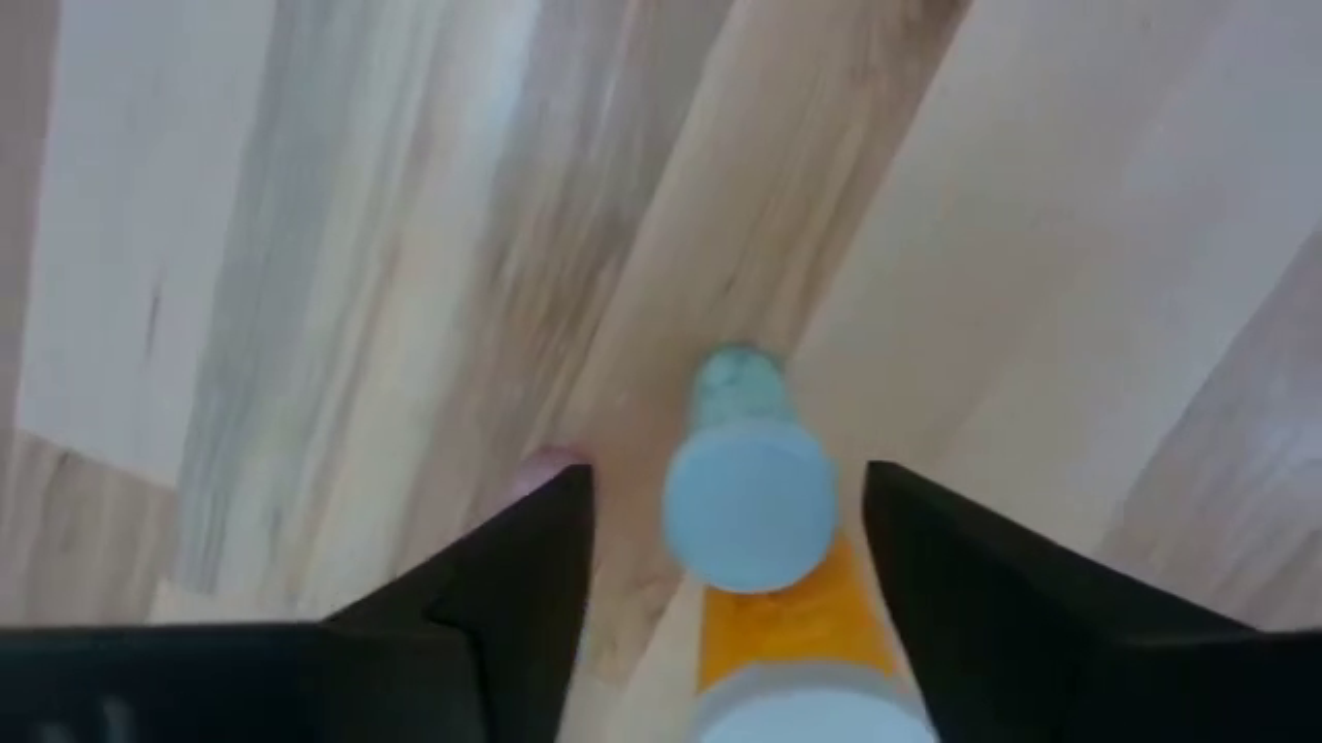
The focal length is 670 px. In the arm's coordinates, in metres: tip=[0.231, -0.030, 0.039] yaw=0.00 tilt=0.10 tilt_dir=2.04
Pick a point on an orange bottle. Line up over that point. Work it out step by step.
Orange bottle: pixel (775, 618)
Spot straight below the gripper: (729, 494)
Gap right in the picture ≈ 0.008 m
Gap up in the picture ≈ -0.024 m
Picture right, in the arm's axes = (cos(yaw), sin(yaw)) = (cos(0.00), sin(0.00)) = (1.000, 0.000)
Picture up, in the arm's axes = (-sin(yaw), cos(yaw)) = (0.000, 1.000)
Move = gap right × picture right + gap up × picture up = 0.008 × (1.000, 0.000) + (-0.024) × (0.000, 1.000) = (0.008, -0.024) m
Target = tip + move = (0.231, -0.030) + (0.008, -0.024) = (0.239, -0.054) m
Length of the move = √(0.008² + (-0.024)²) = 0.025 m
Lined up already (within 0.02 m)? 0.025 ≥ 0.02, so no
